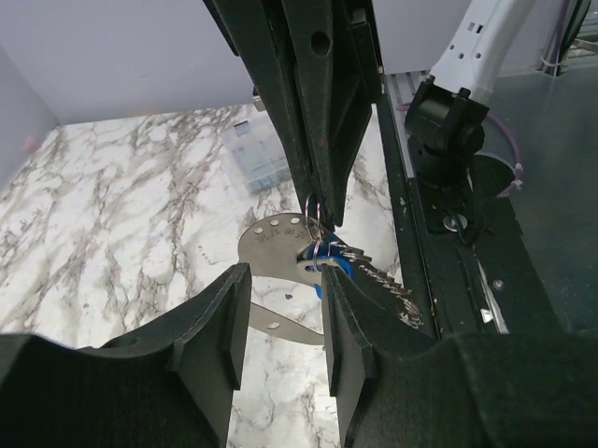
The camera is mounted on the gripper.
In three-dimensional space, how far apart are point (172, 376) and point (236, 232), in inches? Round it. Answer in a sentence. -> The vector from point (172, 376) to point (236, 232) has a length of 19 inches.
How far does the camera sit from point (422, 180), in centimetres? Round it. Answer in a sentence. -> Point (422, 180) sits 53 centimetres from the camera.
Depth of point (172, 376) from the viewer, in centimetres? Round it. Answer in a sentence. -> Looking through the camera, point (172, 376) is about 6 centimetres away.
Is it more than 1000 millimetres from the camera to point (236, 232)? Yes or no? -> No
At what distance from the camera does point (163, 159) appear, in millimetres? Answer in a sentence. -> From the lens, point (163, 159) is about 674 millimetres away.
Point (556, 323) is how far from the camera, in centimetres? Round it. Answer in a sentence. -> Point (556, 323) has a depth from the camera of 38 centimetres.
